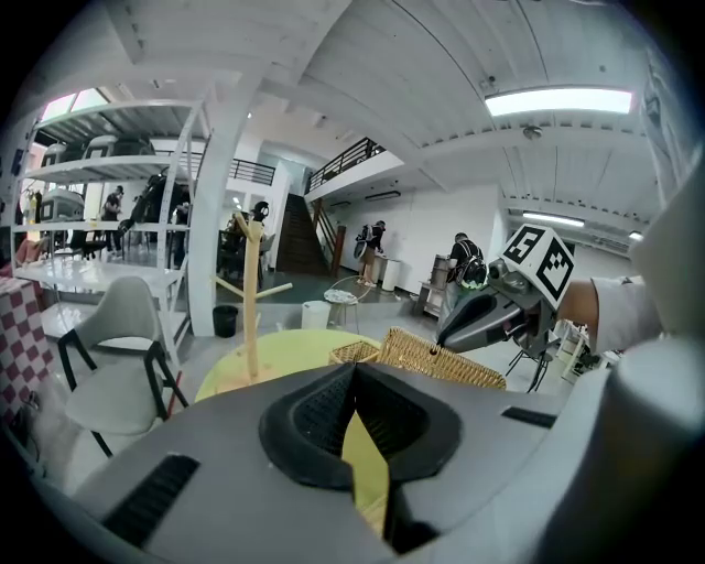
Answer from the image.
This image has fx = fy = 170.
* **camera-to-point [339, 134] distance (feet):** 19.9
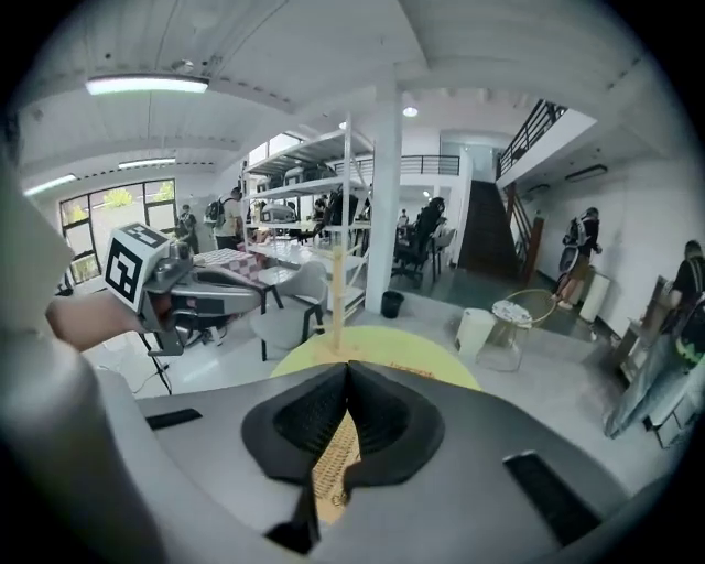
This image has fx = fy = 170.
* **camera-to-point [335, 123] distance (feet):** 17.4
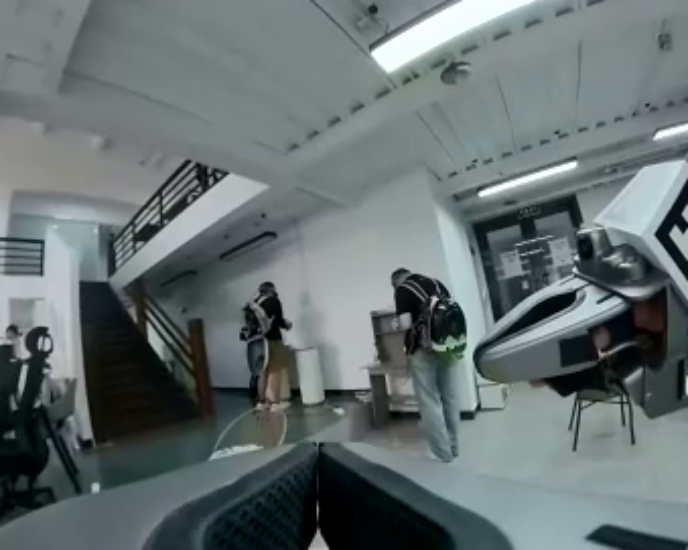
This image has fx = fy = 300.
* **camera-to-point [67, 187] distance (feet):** 16.5
